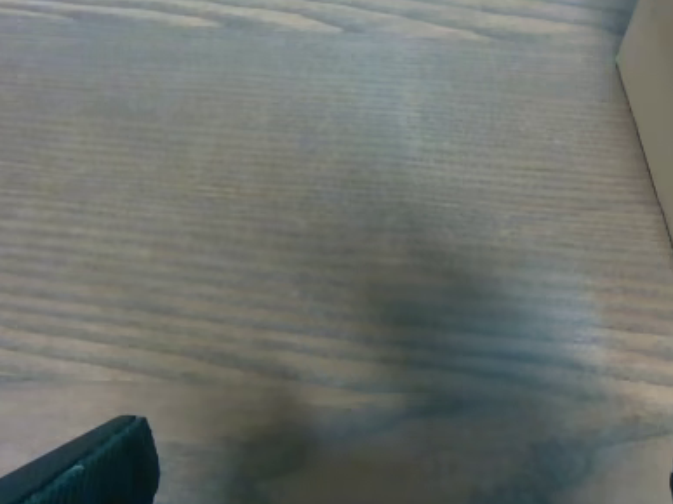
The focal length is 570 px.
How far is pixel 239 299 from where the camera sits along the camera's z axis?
0.698ft

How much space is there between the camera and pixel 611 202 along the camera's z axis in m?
0.22

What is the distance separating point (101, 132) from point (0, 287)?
0.08 m

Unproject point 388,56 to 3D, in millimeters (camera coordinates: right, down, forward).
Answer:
(26, -95, 272)

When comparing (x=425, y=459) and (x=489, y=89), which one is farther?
(x=489, y=89)

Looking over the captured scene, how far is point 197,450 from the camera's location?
18.7cm

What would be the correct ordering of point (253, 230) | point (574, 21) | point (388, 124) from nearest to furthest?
point (253, 230) → point (388, 124) → point (574, 21)

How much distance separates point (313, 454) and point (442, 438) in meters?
0.04

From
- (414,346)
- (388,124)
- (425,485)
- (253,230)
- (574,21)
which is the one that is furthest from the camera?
(574,21)

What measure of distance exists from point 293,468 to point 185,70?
191 mm

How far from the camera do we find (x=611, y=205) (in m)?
0.22

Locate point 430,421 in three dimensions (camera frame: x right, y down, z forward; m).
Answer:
(0.031, 0.056, 0.183)

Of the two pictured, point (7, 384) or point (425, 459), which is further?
point (7, 384)

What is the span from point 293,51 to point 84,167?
0.11m

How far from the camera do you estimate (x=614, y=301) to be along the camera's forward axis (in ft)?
0.65

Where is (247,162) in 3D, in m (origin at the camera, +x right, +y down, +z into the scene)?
(-0.037, -0.038, 0.246)

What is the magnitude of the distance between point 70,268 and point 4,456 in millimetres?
68

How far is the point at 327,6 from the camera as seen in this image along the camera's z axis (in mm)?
295

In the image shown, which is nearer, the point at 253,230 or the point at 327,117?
the point at 253,230

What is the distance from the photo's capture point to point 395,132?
0.25m

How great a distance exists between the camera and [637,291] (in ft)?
0.65

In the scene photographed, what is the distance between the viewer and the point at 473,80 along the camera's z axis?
0.26 m

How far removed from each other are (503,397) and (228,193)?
0.439ft
